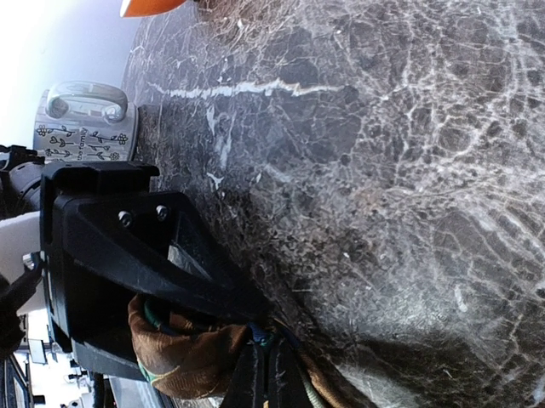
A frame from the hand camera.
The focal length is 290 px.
1. Tell me how far into the scene point (x=199, y=326) sits, measured from the camera. Measure in mm. Leave out the unit.
93
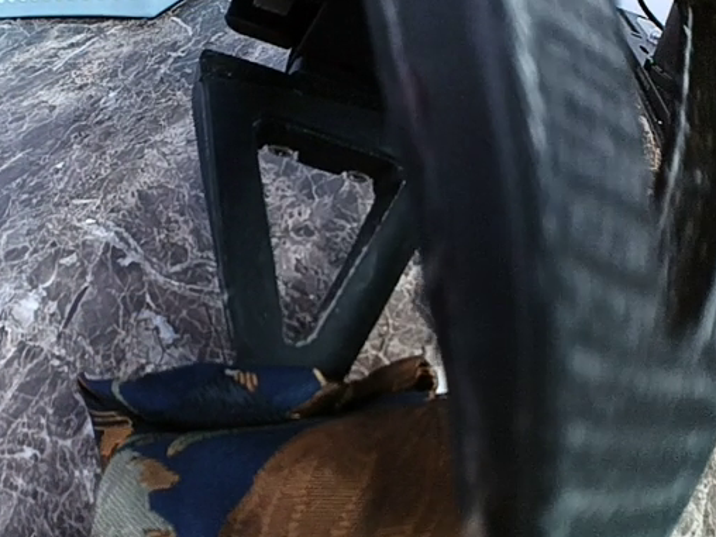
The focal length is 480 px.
2. Tell me how far into the scene point (x=64, y=408) sits, measured from the camera. Measure in mm. Leave out the unit.
115
